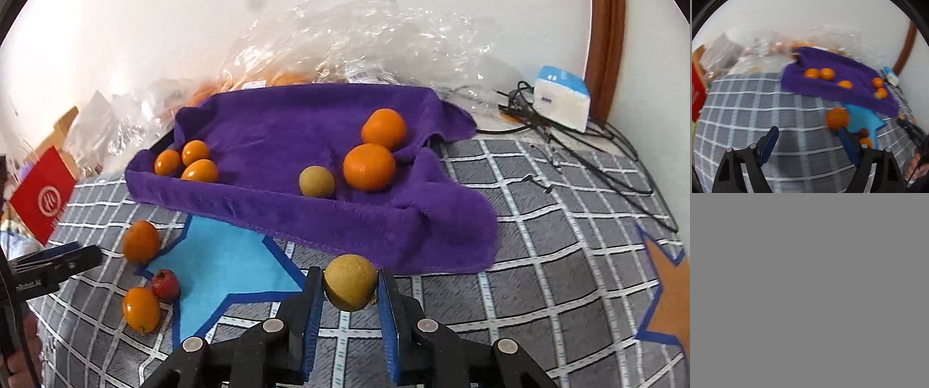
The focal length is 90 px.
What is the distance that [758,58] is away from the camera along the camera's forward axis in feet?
0.733

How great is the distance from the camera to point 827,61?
303 millimetres

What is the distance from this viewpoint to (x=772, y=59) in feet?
0.786

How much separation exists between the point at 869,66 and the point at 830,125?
44.4 centimetres

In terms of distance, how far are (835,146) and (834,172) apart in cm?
4.6

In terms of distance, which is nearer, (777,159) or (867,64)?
(777,159)

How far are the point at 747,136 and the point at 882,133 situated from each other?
29.3cm

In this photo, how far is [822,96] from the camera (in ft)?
0.611

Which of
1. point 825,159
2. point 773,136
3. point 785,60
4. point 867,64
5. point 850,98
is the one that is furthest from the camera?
point 867,64

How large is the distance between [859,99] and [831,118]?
0.289 feet

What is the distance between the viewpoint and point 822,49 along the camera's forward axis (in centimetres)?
30.5

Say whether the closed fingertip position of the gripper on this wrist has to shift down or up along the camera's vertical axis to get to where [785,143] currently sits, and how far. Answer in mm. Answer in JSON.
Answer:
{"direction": "down", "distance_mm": 28}

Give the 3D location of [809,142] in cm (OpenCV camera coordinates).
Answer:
(0.0, 6.4, 13.5)

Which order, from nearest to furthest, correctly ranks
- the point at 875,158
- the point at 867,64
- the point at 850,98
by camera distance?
the point at 875,158 < the point at 850,98 < the point at 867,64

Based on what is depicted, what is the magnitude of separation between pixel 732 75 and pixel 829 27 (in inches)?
15.96

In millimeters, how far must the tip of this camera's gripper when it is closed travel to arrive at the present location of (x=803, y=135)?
23

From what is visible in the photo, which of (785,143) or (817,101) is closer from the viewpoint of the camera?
(785,143)

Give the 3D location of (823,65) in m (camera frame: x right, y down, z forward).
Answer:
(0.048, -0.122, 0.282)

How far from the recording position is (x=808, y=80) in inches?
6.60

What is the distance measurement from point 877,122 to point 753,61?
1.257 feet

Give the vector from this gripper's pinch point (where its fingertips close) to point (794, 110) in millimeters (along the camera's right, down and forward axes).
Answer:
(-25, -20, 36)

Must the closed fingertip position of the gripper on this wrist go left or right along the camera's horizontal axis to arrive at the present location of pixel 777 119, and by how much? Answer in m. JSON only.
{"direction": "left", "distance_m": 0.054}

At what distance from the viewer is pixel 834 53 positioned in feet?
0.979

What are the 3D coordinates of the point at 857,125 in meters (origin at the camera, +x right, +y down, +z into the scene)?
(0.102, 0.049, 0.169)

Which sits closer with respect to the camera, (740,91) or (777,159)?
(777,159)

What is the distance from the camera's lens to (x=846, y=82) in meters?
0.197

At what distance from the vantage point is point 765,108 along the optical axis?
15.7cm
